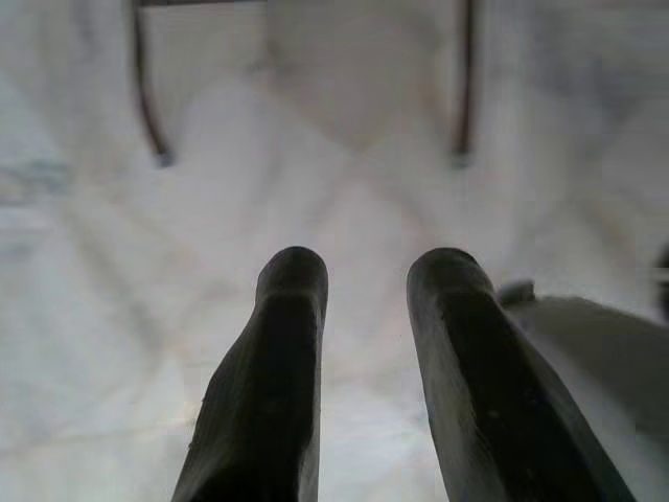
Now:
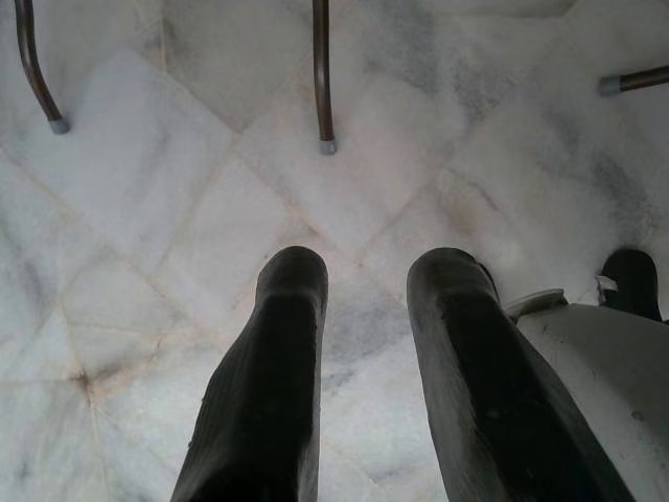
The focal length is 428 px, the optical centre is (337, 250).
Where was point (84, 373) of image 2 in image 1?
hidden
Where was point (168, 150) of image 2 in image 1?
[282, 175]
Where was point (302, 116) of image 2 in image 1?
[428, 129]
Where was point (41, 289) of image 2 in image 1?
[151, 330]
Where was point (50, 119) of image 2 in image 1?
[155, 153]
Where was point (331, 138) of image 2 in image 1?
[465, 152]
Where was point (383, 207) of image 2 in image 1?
[523, 219]
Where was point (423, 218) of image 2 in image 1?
[569, 227]
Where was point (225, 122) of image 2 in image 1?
[343, 142]
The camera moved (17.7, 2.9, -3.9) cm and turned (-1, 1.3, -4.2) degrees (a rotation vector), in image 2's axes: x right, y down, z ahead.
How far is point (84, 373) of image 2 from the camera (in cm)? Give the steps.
In image 1: hidden, so can't triangulate
Estimated depth ≈ 70.4 cm
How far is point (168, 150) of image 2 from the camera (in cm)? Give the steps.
In image 1: (282, 175)
Lens distortion: small
Without the rotation = (282, 175) rotated by (1, -1.3, 4.2) degrees = (278, 163)
Shift in x = 278 - 168 = 110 px
Pixels from centre = 278 - 337 = -59 px
Depth = (focal length · move right - pixels from centre · move ahead) / shift = (428 · 17.7 - (-59) · (-3.9)) / 110 = (7575.6 - 230.1) / 110 = 7345.5 / 110 = 66.8 cm
